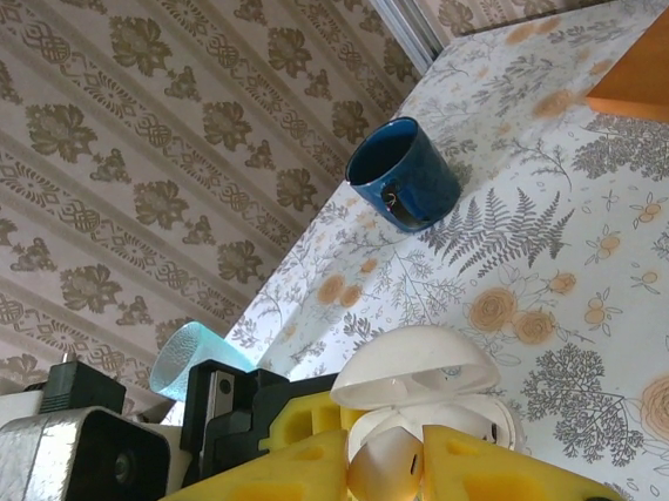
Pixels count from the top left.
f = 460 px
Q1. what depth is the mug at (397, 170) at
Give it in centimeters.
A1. ~41.6 cm

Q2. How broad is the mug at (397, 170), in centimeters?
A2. ~8.2 cm

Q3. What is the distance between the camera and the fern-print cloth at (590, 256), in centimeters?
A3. ~33.7 cm

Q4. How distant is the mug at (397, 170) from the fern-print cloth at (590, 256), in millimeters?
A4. ~180 mm

